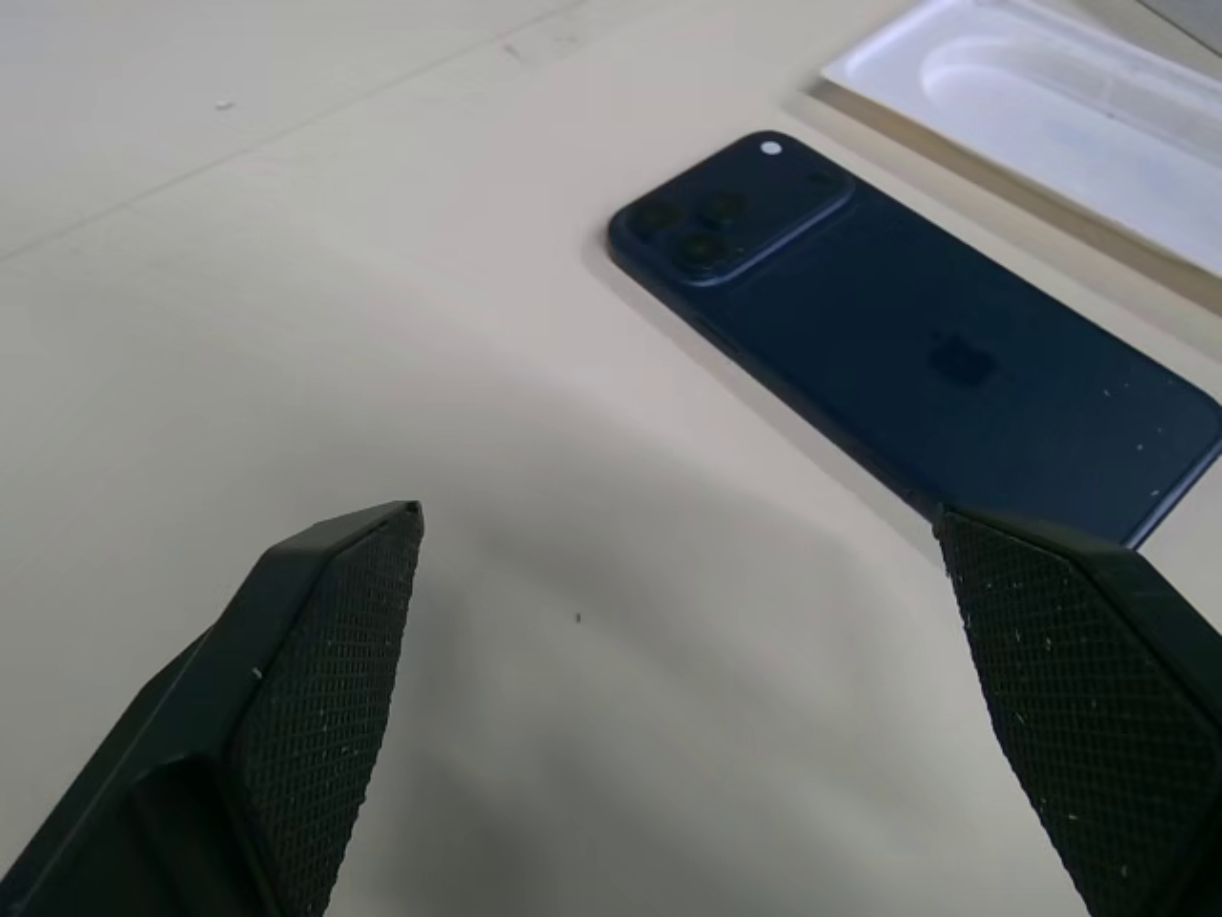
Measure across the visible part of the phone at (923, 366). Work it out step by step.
Actual size ≈ 15.0 cm
Endpoints: (648, 194), (1163, 515)
Size in pixels = √((1163 − 648)² + (515 − 194)²) = 607 px
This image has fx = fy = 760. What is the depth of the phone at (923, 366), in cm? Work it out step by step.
Depth = focal length × actual size / size in pixels = 760 × 15.0 / 607 = 18.8 cm
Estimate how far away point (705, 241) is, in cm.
20.2
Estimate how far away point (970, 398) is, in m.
0.176
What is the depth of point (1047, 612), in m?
0.077
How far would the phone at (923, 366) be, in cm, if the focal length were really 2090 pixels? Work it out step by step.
Depth = focal length × actual size / size in pixels = 2090 × 15.0 / 607 = 51.6 cm
